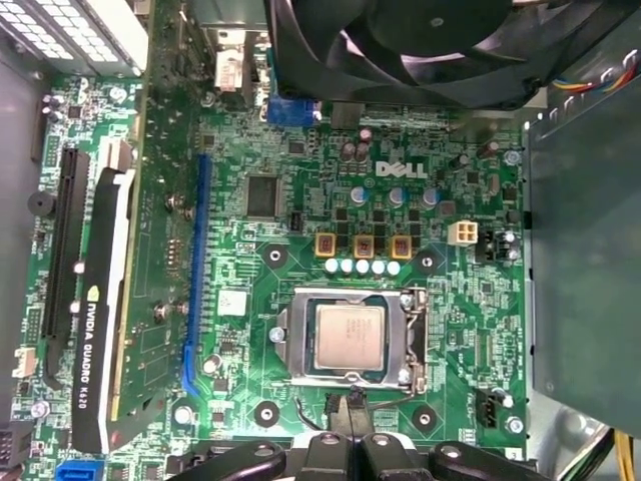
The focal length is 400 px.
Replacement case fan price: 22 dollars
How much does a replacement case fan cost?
A replacement case fan costs 22 dollars.
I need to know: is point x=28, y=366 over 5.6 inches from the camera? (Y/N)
Y
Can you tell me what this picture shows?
It shows the inside of a desktop computer, with a green circuit board, an exposed processor, a graphics card standing in a slot and a black fan, seen from above a gripper.
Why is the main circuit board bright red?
The main circuit board is actually green, not red.
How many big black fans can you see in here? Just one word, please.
One
